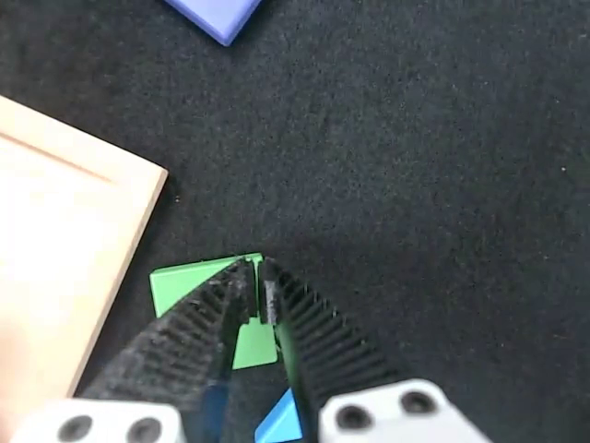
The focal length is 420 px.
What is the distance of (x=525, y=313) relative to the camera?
0.497 ft

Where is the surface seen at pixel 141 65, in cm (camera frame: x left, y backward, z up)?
(4.8, -13.7, 4.9)

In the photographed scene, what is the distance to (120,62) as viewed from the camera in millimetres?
136

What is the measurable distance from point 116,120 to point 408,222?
0.341 feet

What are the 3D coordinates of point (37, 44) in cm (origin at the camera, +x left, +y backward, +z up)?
(8.0, -13.3, 5.4)

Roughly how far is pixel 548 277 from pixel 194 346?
0.129 meters

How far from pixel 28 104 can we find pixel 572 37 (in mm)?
186

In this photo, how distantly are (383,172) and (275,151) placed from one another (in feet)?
0.125

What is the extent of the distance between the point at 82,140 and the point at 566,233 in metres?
0.168

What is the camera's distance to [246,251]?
143 mm

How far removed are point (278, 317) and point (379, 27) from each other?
0.101m

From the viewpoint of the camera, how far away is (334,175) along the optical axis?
0.471ft

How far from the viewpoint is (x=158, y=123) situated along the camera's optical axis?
13.8 cm

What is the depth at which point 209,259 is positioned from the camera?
5.59 inches

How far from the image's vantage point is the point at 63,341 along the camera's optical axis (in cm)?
13.6

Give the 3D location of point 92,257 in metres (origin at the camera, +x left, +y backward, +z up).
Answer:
(0.064, -0.135, -0.014)

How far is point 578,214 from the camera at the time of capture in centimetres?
15.1

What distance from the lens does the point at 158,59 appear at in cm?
13.7
